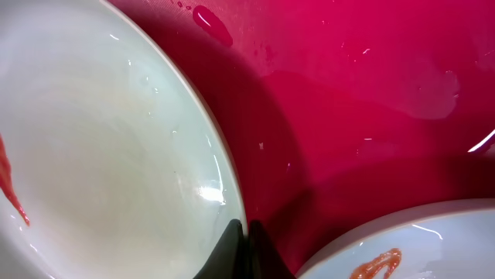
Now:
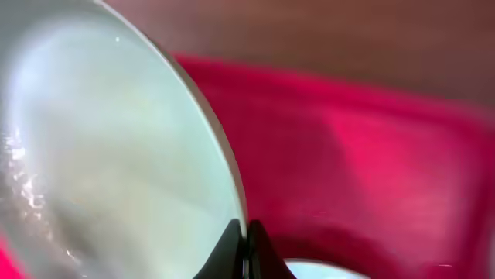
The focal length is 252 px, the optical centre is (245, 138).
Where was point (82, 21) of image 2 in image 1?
out of view
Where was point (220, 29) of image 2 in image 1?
out of view
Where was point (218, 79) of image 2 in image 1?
out of view
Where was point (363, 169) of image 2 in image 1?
out of view
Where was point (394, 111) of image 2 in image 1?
out of view
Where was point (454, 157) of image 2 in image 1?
out of view
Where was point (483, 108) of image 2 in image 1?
out of view
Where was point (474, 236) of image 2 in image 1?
out of view
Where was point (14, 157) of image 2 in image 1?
out of view
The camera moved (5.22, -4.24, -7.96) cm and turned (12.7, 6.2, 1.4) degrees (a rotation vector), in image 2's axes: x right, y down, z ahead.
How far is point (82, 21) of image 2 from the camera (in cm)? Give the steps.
In image 1: out of view, so can't triangulate
Depth by eye: about 10.1 cm
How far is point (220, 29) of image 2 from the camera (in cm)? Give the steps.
In image 1: out of view, so can't triangulate
Depth by eye: about 17.3 cm
